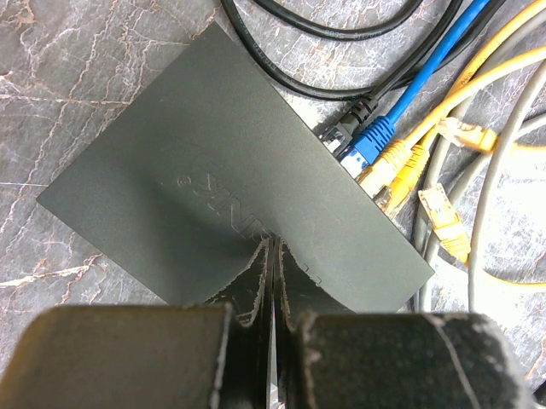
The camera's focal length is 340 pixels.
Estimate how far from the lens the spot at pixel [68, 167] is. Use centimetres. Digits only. 12.9
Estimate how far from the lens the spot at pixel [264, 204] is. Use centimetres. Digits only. 14.7
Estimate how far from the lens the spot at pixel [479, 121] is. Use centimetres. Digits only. 18.9
